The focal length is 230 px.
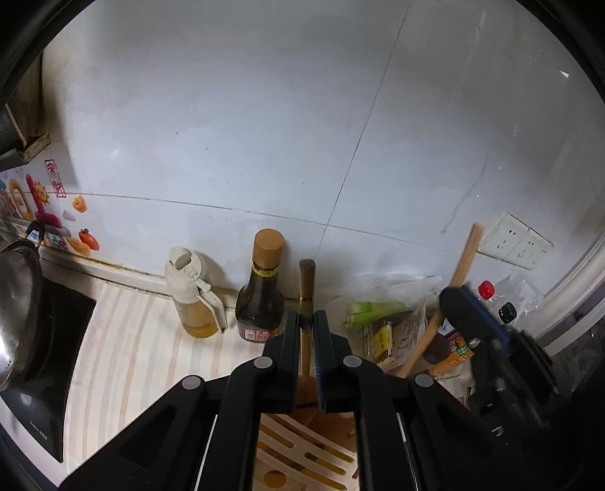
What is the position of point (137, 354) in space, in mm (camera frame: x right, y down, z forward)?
(-312, 183, 324)

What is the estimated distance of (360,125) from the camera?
7.41 inches

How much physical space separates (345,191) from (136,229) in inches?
12.47

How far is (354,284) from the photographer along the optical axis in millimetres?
368

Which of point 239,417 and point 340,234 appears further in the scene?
point 340,234

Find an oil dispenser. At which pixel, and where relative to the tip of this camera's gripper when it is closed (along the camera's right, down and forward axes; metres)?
(193, 295), offset (-0.146, 0.016, 0.151)

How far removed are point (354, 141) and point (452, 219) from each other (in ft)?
0.589

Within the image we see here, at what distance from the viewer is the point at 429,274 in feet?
1.170

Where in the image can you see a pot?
(18,309)

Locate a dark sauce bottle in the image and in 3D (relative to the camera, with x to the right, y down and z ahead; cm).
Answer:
(260, 298), at (-5.5, 5.4, 29.6)

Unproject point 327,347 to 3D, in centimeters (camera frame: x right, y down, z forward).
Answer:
(0.9, 3.5, 8.3)

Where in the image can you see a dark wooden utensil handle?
(306, 287)

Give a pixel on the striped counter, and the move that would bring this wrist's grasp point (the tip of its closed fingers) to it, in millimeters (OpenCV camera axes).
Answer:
(132, 332), offset (-335, 114, 215)

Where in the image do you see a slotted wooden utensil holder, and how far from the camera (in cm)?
(302, 453), 14.5 cm

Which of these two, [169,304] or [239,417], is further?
[169,304]

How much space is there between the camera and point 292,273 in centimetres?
36.3

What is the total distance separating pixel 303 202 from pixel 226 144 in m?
0.109

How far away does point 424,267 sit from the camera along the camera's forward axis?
34.6cm

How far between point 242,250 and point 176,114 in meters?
0.206

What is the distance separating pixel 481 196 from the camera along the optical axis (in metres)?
0.232

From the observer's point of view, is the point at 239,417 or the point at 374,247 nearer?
the point at 239,417

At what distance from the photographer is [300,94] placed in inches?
6.62

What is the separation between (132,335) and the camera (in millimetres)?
342
